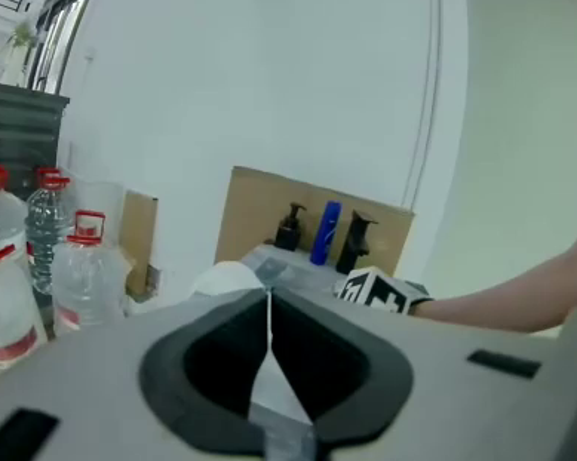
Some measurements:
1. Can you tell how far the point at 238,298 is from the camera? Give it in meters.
0.102 m
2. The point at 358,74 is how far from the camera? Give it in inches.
22.8 in
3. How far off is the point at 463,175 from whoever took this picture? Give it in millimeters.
702 mm
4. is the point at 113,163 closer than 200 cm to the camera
Yes
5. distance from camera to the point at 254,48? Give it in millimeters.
628 mm
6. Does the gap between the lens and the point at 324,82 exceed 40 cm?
Yes
